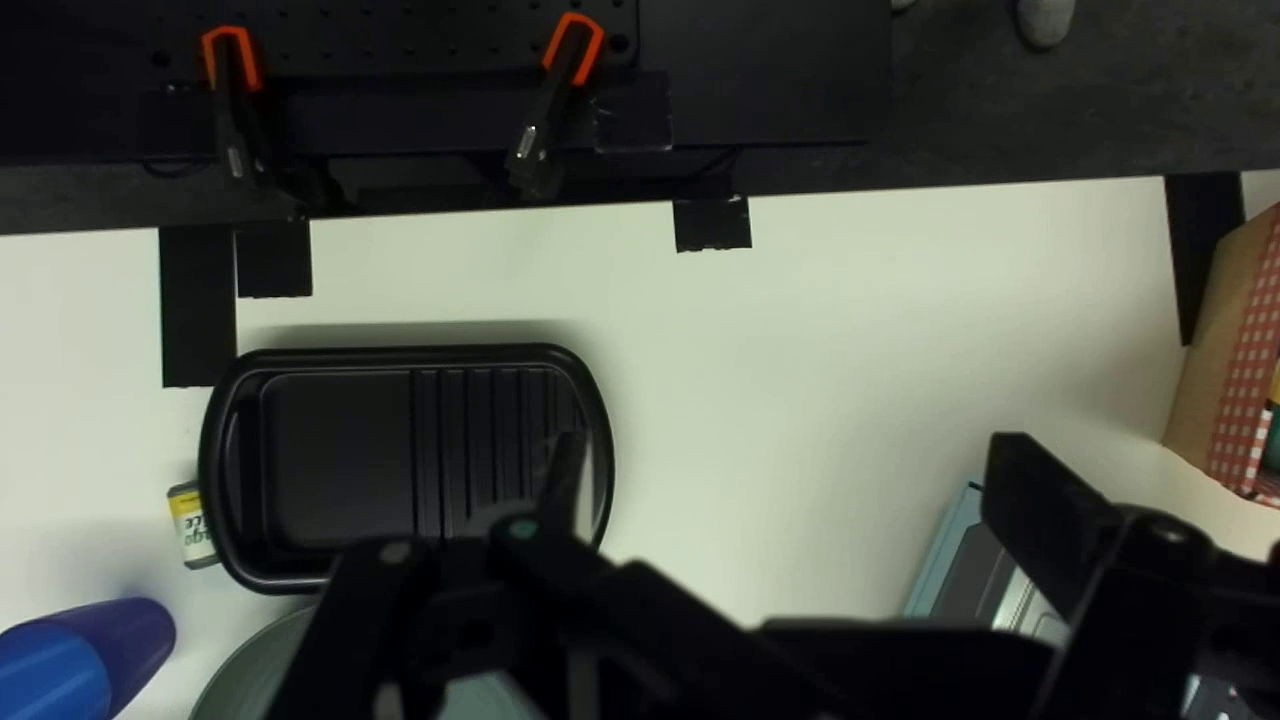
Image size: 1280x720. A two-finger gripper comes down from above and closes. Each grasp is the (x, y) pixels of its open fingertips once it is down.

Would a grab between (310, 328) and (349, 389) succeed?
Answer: Yes

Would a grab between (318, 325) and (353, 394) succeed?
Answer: Yes

